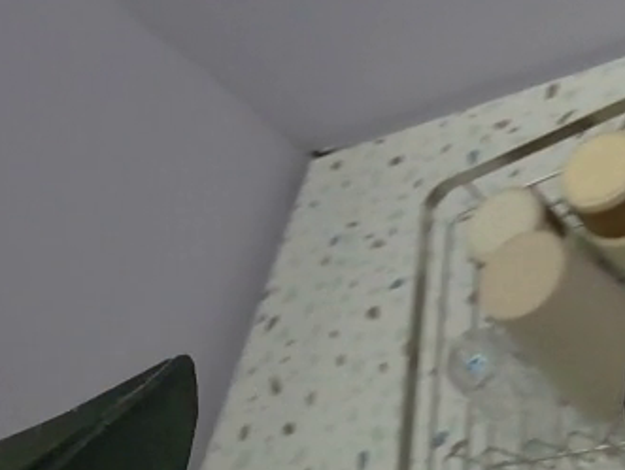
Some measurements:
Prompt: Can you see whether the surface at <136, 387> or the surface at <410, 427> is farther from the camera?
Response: The surface at <410, 427> is the more distant one.

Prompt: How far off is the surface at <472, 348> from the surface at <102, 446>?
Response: Roughly 0.419 m in a straight line.

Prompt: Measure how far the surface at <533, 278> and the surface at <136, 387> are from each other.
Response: They're about 0.325 m apart.

